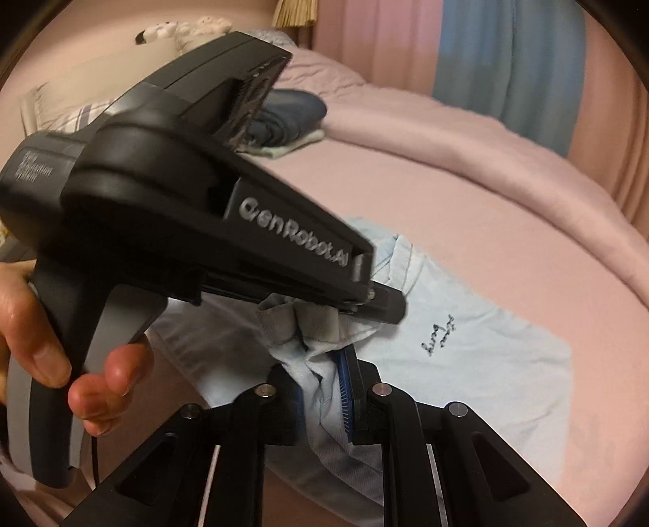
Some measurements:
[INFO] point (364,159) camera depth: 44 centimeters
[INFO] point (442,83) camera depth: 84 centimeters
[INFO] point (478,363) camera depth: 13 centimeters
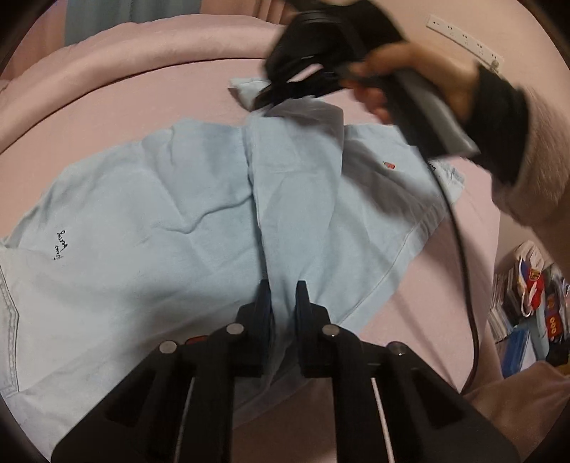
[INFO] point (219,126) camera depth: 18 centimeters
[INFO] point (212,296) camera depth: 11 centimeters
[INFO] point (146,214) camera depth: 12 centimeters
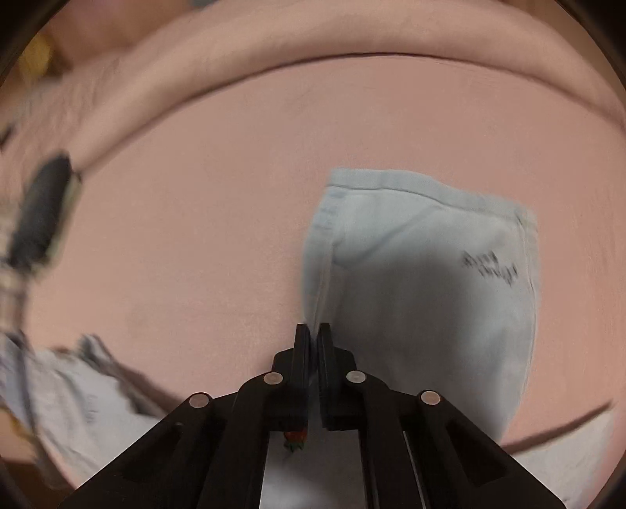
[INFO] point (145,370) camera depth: 16 centimeters
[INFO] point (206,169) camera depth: 21 centimeters
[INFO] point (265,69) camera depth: 25 centimeters
